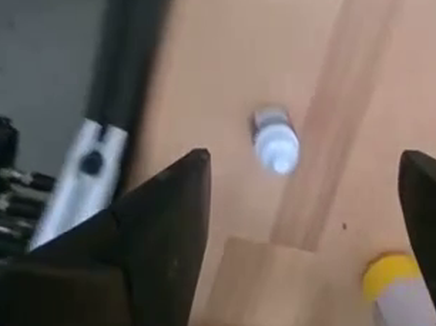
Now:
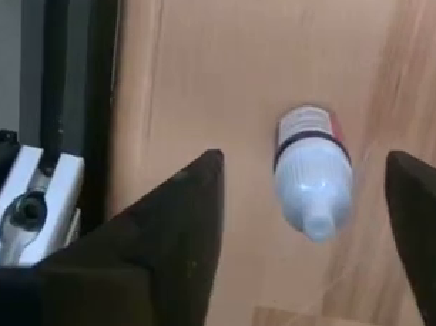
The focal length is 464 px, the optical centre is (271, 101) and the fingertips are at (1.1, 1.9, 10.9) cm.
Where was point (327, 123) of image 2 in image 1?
[283, 115]
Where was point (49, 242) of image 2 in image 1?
[102, 194]
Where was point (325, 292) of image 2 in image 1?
[274, 224]
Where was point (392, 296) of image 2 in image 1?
[317, 227]
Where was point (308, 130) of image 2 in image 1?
[272, 120]
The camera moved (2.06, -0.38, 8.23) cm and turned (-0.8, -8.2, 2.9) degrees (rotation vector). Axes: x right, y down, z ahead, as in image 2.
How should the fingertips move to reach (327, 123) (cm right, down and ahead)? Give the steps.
Match in image 1: (283, 115)
Lens distortion: small
Without the rotation = (283, 115) rotated by (0.8, 8.2, -2.9) degrees = (351, 106)
Disparity in x = 351 - 327 = 24 px
Pixels from centre = 351 - 271 = 80 px
Depth = (focal length * move right - pixels from centre * move ahead) / disparity = (464 * 2.06 - 80 * 8.23) / 24 = (955.84 - 658.4) / 24 = 297.44 / 24 = 12.4 cm
Right of the camera = (x - centre x) * depth / focal length = (327 - 271) * 12.4 / 464 = 1.5 cm
Down from the camera = (y - centre y) * depth / focal length = (123 - 101) * 12.4 / 464 = 0.6 cm
Offset = (right, down, depth) - fingertips = (1.5, 0.6, 12.4) - (1.1, 1.9, 10.9) = (0.4, -1.3, 1.5) cm
Between the fingers? no
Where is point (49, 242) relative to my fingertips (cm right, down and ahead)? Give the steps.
Match in image 1: (102, 194)
Lens distortion: small
Without the rotation = (102, 194) rotated by (0.8, 8.2, -2.9) degrees = (179, 190)
Disparity in x = 179 - 49 = 130 px
Pixels from centre = 179 - 271 = -92 px
Depth = (focal length * move right - pixels from centre * move ahead) / disparity = (464 * 2.06 - (-92) * 8.23) / 130 = (955.84 - (-757.16)) / 130 = 1713 / 130 = 13.2 cm
Right of the camera = (x - centre x) * depth / focal length = (49 - 271) * 13.2 / 464 = -6.3 cm
Down from the camera = (y - centre y) * depth / focal length = (242 - 101) * 13.2 / 464 = 4.0 cm
Offset = (right, down, depth) - fingertips = (-6.3, 4.0, 13.2) - (1.1, 1.9, 10.9) = (-7.4, 2.1, 2.3) cm
Between the fingers? no
